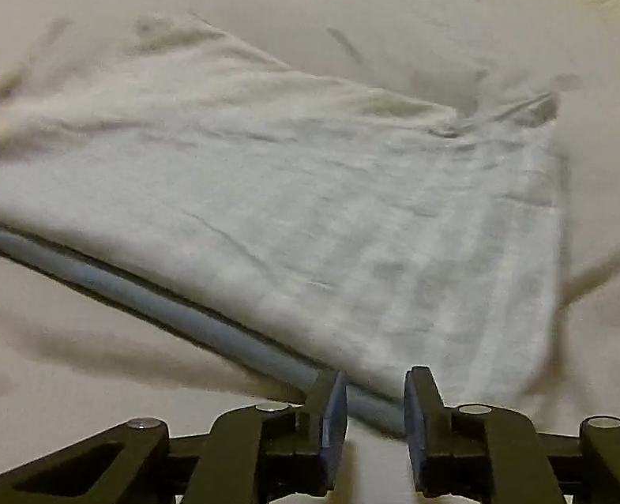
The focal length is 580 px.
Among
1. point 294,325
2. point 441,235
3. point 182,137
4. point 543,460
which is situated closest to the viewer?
point 543,460

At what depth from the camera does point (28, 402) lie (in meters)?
0.166

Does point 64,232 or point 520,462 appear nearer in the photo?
point 520,462

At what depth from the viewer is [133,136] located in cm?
31.4

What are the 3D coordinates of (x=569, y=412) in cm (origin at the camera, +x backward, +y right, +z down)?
(-19.9, 9.6, 6.1)

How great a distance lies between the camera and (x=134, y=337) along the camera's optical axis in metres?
0.198

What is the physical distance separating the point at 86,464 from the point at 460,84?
0.463 metres

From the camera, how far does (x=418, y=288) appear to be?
8.75 inches

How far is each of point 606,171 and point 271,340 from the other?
8.41 inches

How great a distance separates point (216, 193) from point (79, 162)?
8.1 centimetres

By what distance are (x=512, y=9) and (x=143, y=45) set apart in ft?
1.551

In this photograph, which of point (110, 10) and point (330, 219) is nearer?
point (330, 219)

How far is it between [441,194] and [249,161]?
98mm

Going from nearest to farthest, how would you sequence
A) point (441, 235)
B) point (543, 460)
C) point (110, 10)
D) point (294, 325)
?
point (543, 460), point (294, 325), point (441, 235), point (110, 10)

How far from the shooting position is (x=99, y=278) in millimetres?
208

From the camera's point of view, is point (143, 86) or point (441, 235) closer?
point (441, 235)

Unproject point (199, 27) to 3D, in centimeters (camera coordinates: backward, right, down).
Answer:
(-41.1, -8.5, -16.7)

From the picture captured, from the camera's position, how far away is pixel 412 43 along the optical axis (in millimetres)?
508

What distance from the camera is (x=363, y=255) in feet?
0.774

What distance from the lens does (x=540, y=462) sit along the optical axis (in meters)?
0.078

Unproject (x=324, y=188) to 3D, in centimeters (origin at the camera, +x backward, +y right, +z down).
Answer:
(-27.3, 0.6, -3.0)

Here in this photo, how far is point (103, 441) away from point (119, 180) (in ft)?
0.629

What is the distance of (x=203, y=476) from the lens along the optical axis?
0.256 ft
